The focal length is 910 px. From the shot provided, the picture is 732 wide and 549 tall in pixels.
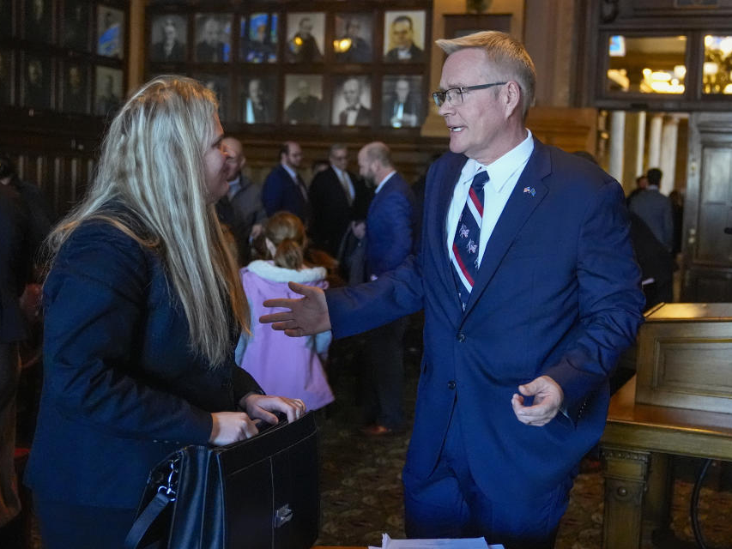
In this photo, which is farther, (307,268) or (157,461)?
(307,268)

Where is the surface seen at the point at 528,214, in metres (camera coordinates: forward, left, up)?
(2.43, -0.43, 0.16)

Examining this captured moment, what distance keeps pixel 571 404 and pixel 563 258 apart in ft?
1.30

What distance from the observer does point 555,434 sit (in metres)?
2.42

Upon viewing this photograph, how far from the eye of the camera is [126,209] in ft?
6.24

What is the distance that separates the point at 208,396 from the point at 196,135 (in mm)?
578

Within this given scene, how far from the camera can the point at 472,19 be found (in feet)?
34.1

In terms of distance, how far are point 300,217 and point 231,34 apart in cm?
416

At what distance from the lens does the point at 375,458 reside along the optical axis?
5.45 metres

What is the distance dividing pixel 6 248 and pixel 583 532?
2891 millimetres

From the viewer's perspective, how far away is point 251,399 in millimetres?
2205

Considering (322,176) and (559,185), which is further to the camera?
(322,176)

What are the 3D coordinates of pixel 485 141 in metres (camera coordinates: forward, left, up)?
(2.51, -0.33, 0.37)

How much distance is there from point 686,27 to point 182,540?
977 centimetres

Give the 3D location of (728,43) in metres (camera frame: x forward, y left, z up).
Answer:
(10.04, -3.98, 2.54)

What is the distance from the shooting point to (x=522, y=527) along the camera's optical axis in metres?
2.45

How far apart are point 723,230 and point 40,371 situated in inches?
314

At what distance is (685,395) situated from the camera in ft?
10.7

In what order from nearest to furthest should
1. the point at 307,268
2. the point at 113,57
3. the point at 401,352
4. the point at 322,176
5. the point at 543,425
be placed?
the point at 543,425 → the point at 307,268 → the point at 401,352 → the point at 322,176 → the point at 113,57

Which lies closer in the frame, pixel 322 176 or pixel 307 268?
pixel 307 268

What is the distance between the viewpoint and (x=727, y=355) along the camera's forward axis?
318cm

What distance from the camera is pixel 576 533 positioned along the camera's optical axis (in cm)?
431

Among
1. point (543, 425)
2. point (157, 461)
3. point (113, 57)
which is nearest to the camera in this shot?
point (157, 461)
